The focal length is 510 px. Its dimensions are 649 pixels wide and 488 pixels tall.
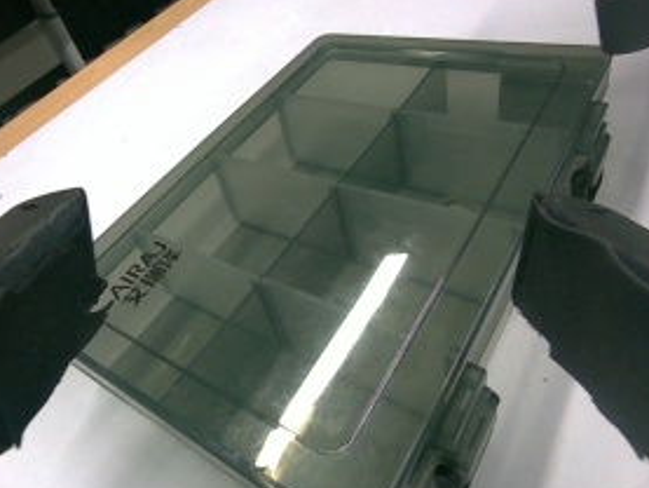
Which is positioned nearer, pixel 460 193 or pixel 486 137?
pixel 486 137

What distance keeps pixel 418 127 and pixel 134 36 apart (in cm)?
43.1

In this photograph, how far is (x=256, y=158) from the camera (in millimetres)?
238

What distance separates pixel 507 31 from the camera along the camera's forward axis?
327 mm

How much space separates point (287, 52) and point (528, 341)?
27.4 cm

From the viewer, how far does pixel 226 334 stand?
0.146 meters

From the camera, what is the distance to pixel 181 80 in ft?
1.218

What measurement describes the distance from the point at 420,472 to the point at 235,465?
1.65 inches

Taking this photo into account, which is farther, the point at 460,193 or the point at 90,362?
the point at 460,193

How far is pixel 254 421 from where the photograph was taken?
4.85 inches

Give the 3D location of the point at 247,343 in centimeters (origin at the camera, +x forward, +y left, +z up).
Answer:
(14.3, 2.2, -2.8)

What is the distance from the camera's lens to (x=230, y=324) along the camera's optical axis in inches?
5.85

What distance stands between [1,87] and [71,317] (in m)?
1.848

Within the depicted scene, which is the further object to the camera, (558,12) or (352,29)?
(352,29)

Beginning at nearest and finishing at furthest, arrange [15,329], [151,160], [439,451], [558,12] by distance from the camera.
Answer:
[15,329] < [439,451] < [151,160] < [558,12]

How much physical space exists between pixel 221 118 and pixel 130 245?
164 millimetres

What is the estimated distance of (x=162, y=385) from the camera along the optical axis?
13.5cm

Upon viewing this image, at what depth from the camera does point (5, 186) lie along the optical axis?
1.029ft

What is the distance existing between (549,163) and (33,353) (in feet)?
0.507

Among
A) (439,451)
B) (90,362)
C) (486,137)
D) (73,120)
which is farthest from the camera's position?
(73,120)

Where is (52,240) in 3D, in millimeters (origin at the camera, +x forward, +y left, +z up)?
(82, 46, 1)

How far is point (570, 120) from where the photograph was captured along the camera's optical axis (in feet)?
0.592

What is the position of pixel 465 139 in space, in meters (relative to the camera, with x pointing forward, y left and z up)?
(0.201, -0.053, 0.040)
